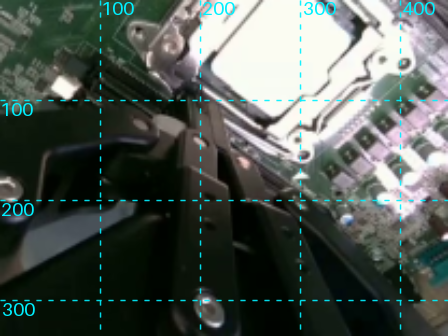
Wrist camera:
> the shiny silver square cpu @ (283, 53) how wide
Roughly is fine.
4 centimeters
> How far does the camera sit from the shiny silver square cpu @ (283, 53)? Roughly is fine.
15 centimeters
